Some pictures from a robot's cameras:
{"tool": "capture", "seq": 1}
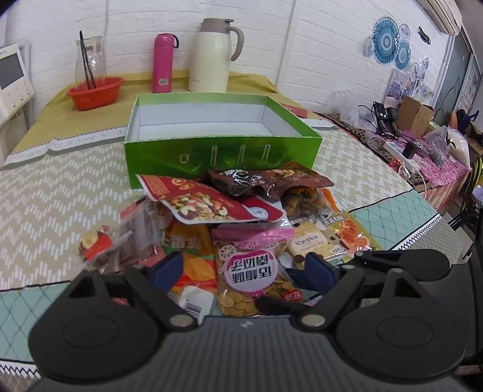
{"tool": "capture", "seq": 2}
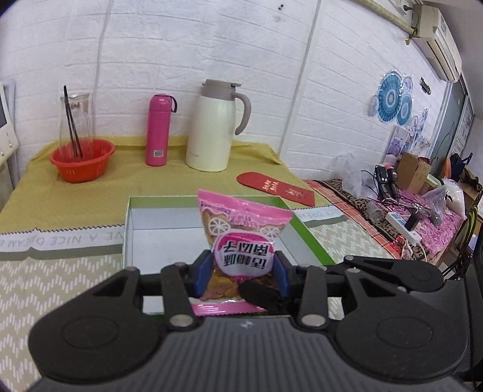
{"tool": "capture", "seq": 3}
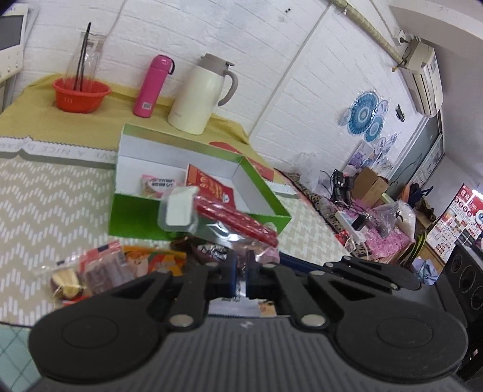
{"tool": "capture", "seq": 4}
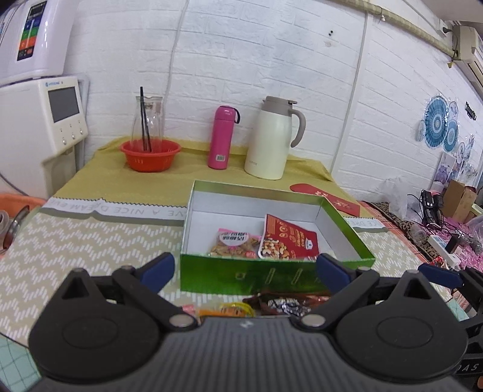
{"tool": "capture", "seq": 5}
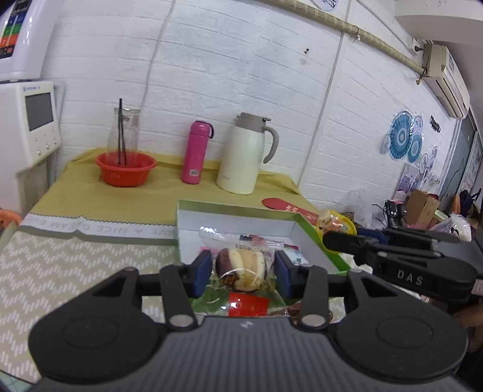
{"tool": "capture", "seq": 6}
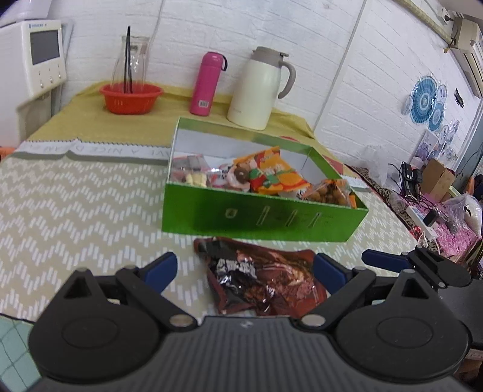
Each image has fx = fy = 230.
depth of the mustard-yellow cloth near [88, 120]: 0.40 meters
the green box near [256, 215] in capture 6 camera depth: 0.26 meters
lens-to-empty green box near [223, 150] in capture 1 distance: 0.28 meters
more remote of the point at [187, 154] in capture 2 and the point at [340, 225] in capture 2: the point at [187, 154] in capture 2
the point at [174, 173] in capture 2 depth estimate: 0.59 meters
